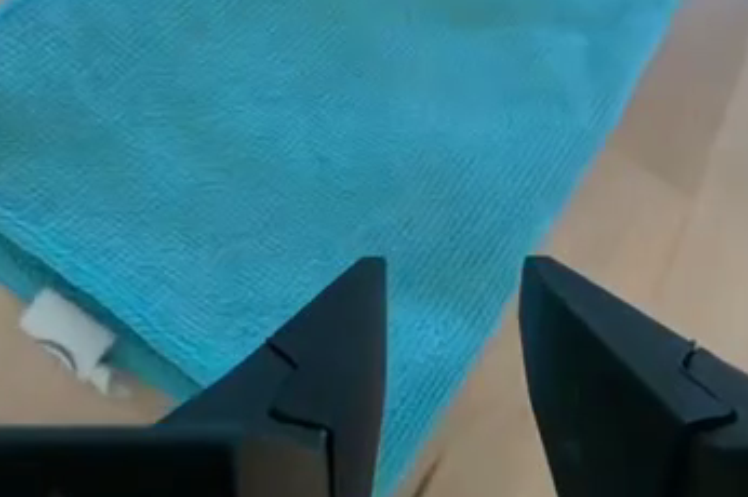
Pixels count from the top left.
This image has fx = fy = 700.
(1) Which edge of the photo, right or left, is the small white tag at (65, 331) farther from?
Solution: right
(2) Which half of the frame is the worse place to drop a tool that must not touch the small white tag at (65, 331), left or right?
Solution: left
